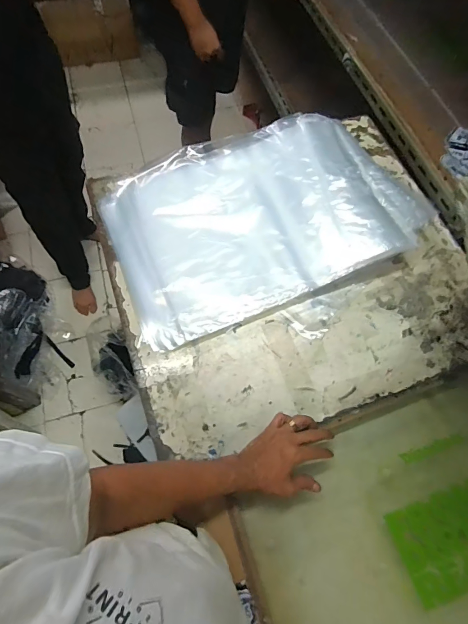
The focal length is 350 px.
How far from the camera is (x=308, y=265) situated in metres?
0.674

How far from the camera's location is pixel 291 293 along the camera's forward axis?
2.163 ft

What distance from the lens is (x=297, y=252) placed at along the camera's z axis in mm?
690

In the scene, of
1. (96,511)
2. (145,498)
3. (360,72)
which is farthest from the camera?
(360,72)

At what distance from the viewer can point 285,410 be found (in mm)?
597

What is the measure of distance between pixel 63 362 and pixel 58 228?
0.517 metres

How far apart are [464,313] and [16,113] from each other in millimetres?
1318

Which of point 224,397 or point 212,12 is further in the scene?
point 212,12

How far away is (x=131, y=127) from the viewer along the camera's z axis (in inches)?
73.30

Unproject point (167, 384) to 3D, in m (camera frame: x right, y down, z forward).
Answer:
(-0.116, 0.127, 0.611)

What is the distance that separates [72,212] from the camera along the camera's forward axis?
4.338 feet

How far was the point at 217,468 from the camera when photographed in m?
0.477

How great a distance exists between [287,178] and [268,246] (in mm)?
160

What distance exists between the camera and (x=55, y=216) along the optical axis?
4.244ft

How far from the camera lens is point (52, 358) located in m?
1.369

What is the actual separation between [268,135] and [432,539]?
0.816m

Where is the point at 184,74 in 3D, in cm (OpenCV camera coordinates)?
(-16.1, -76.8, 113.5)

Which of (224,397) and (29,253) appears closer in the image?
(224,397)

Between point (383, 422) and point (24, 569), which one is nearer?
point (24, 569)

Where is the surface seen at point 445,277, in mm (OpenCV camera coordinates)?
(428, -70, 708)

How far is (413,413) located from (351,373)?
123mm

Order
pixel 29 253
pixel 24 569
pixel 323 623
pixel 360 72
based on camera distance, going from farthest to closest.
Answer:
pixel 29 253, pixel 360 72, pixel 323 623, pixel 24 569

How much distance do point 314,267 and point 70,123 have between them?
3.293ft
